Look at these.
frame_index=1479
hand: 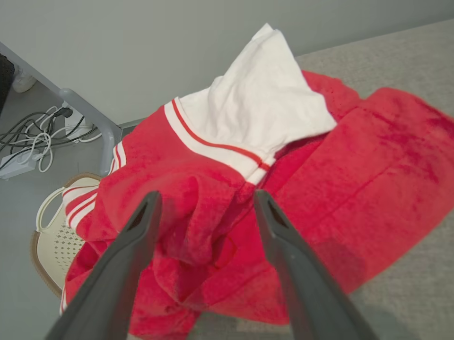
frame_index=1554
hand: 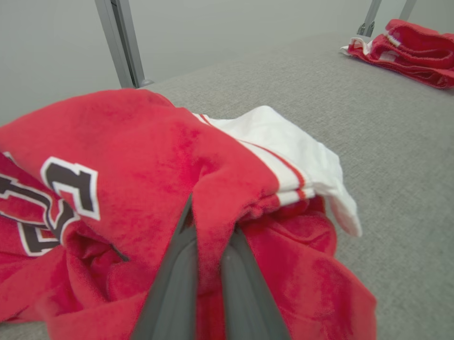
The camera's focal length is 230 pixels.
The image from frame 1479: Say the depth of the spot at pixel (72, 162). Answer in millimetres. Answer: Along the camera's viewing axis, the spot at pixel (72, 162) is 760 mm out.
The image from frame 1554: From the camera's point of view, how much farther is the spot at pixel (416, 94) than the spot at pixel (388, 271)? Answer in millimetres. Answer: The depth of the spot at pixel (416, 94) exceeds that of the spot at pixel (388, 271) by 147 mm.
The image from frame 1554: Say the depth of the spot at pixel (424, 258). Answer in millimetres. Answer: The spot at pixel (424, 258) is at a depth of 135 mm.
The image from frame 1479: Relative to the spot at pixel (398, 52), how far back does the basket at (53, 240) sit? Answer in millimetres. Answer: Depth-wise, the basket at (53, 240) exceeds the spot at pixel (398, 52) by 340 mm.
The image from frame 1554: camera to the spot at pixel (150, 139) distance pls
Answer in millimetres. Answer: Relative to the camera, the spot at pixel (150, 139) sits at a depth of 113 mm.
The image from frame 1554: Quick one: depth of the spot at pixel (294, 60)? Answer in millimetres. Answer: The spot at pixel (294, 60) appears at a camera distance of 341 mm.
